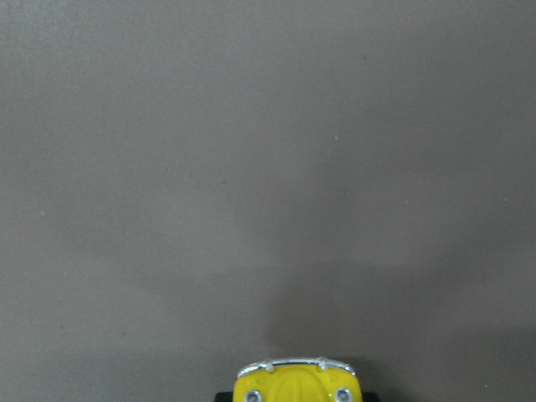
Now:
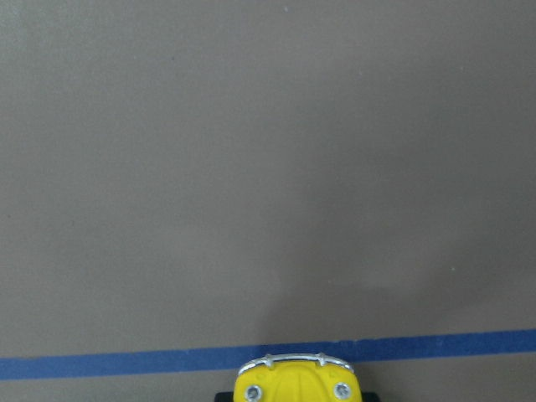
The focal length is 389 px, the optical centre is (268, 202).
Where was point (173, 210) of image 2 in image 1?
[218, 329]
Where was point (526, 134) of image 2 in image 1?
out of view
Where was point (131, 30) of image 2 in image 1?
[180, 155]
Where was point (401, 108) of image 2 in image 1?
[444, 237]
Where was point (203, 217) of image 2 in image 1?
[246, 336]
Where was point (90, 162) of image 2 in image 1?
[138, 281]
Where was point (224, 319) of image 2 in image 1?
out of view
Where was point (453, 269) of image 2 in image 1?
[486, 388]
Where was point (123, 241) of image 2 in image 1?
[168, 356]
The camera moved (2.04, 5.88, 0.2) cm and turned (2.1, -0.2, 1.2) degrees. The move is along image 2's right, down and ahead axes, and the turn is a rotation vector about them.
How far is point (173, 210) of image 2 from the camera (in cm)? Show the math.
Match in image 1: (218, 329)
Lens distortion: small
With the camera's turn undone = (218, 329) rotated by (-2.1, 0.2, -1.2) degrees = (222, 346)
Shift in y = 346 − 210 = 136 px
Pixels from centre = 346 − 202 = 144 px
Depth = (focal length × move down − pixels from centre × move ahead) ÷ shift = (389 × 5.88 − 144 × 0.2) ÷ 136 = (2287.32 − 28.8) ÷ 136 = 2258.52 ÷ 136 = 16.6 cm
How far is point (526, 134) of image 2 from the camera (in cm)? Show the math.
Match in image 1: out of view, so can't triangulate
Depth by eye ≈ 16.2 cm
